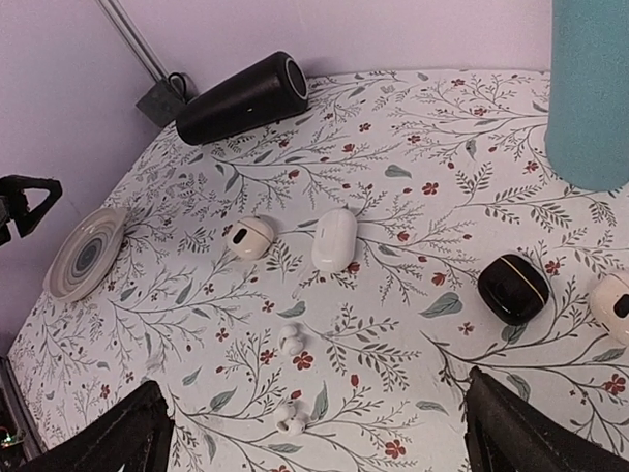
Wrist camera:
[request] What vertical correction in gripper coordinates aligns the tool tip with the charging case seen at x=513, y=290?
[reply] 0.051 meters down
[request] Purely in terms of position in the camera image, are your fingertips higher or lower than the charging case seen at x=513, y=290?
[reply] lower
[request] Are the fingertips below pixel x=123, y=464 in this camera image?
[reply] no
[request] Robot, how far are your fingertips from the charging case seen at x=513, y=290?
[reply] 0.190 meters
